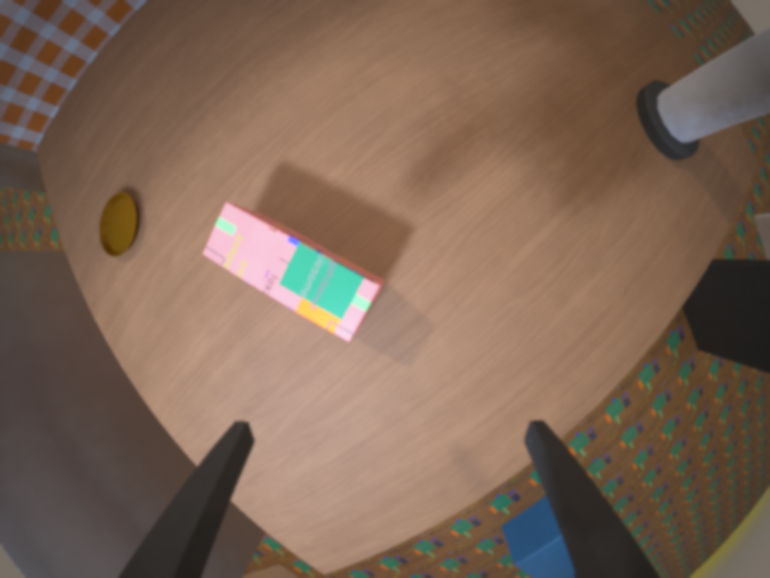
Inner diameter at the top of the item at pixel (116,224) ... 2.6 in
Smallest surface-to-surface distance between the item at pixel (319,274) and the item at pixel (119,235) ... 5.2 in
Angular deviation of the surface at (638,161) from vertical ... 90°
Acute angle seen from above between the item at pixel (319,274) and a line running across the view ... 29°
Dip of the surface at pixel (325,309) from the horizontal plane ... 0°
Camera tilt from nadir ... 5°
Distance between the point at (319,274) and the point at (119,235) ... 10.2 in
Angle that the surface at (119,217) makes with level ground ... 0°
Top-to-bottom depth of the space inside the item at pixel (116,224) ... 0.3 in
